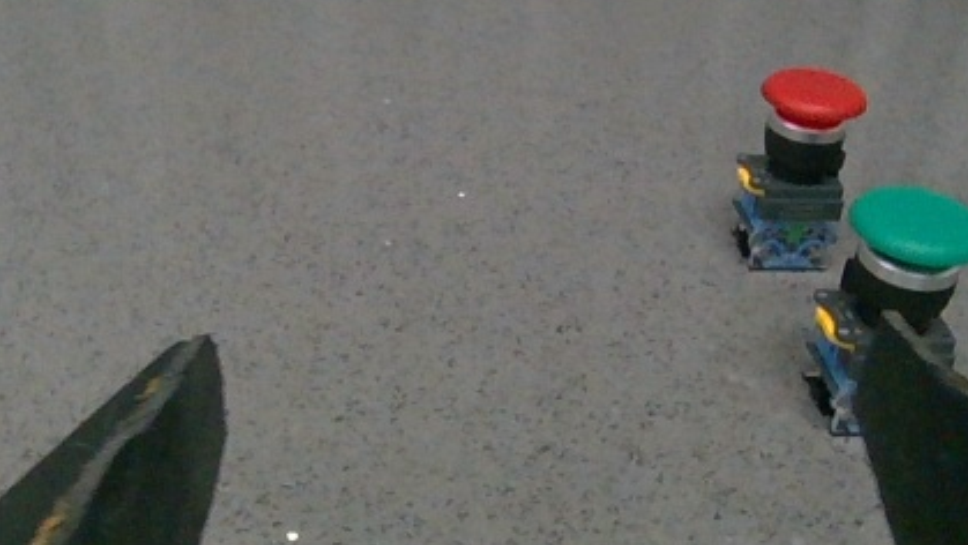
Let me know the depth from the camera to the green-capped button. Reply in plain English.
26.5 centimetres or so.

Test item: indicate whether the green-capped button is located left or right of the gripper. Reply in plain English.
right

